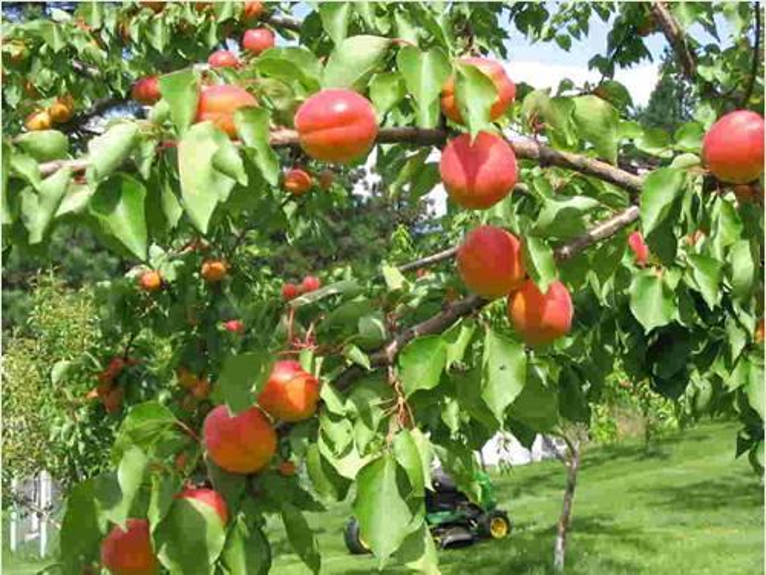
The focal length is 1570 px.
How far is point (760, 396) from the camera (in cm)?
144.3
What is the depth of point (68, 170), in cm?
91.3
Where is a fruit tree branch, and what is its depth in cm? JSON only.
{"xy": [440, 137], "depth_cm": 101.3}
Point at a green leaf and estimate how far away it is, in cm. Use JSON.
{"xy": [382, 506], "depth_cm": 98.4}
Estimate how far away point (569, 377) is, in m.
1.411
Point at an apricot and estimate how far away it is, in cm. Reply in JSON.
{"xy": [336, 126], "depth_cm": 94.4}
